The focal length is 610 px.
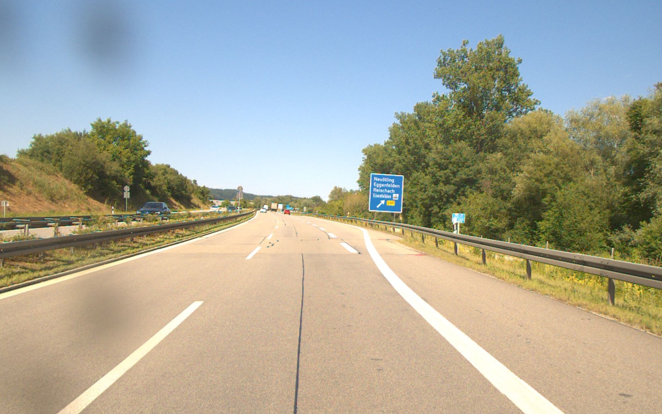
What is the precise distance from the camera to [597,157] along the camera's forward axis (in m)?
57.9

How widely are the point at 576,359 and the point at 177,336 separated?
179 inches

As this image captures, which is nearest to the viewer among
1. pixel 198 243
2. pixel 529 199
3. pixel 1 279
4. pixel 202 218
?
pixel 1 279

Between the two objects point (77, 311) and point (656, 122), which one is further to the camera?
point (656, 122)

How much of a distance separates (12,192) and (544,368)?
59.9 metres

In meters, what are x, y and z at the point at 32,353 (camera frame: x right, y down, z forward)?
(-3.25, 1.52, 6.62)

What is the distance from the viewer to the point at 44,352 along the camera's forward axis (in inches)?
261

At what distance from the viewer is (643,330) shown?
310 inches

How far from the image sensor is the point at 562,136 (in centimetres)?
5881

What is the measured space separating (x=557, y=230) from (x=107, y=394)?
156 ft

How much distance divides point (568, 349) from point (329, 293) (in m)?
5.27

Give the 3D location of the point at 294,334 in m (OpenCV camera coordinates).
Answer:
(-0.45, 1.52, 7.61)

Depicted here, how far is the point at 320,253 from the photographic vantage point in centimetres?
2097

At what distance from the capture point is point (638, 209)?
135 ft

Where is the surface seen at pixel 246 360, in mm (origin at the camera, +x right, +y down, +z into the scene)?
(-864, 1505, 6244)

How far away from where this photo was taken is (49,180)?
72646 mm

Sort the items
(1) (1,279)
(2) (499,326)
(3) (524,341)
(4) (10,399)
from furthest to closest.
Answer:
1. (1) (1,279)
2. (2) (499,326)
3. (3) (524,341)
4. (4) (10,399)

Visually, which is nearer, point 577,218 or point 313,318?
point 313,318

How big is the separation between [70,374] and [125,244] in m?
16.8

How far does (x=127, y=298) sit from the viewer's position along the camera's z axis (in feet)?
34.8

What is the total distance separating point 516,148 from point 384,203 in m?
15.5

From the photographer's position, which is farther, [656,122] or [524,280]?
[656,122]

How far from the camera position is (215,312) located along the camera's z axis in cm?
922
